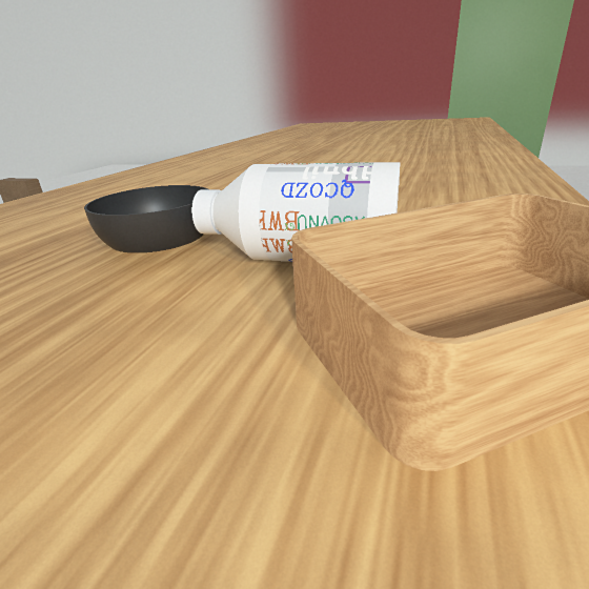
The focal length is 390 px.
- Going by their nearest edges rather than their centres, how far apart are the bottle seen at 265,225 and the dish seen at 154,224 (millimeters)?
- About 17mm.
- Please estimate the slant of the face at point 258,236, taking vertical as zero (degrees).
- About 10°.
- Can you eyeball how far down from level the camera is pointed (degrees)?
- About 27°.
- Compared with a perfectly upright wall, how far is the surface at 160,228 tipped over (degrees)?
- About 10°.
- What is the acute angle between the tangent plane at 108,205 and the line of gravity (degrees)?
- About 5°.
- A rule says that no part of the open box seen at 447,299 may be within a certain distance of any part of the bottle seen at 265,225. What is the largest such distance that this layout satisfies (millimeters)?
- About 10mm.
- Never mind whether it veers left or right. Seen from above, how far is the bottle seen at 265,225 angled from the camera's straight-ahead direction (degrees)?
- About 74°.
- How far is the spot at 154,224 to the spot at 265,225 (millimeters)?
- About 97mm.
